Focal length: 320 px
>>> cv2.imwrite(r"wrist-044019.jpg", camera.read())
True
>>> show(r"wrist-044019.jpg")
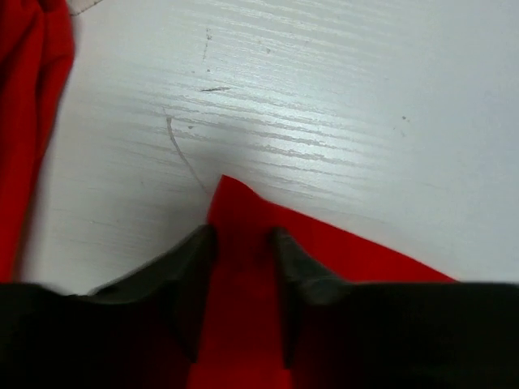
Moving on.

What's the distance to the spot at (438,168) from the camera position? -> ~6.2 in
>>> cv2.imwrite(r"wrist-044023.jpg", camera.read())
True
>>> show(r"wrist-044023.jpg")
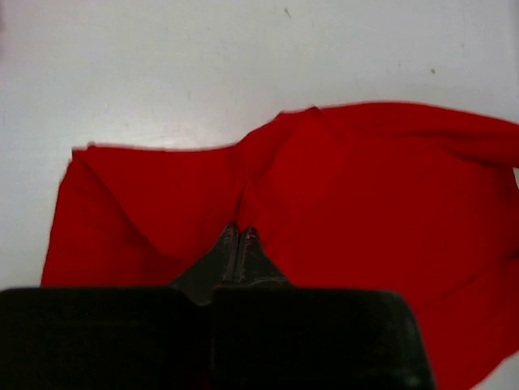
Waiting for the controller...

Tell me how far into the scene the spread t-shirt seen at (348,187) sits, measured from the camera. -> ~12.9 in
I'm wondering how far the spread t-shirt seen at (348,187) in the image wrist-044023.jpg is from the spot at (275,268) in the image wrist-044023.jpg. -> ~10.0 in
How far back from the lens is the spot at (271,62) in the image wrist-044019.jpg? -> ~5.7 in
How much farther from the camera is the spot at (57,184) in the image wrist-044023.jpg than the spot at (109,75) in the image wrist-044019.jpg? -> 3.7 in
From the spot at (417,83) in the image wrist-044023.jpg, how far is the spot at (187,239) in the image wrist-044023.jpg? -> ~13.0 in
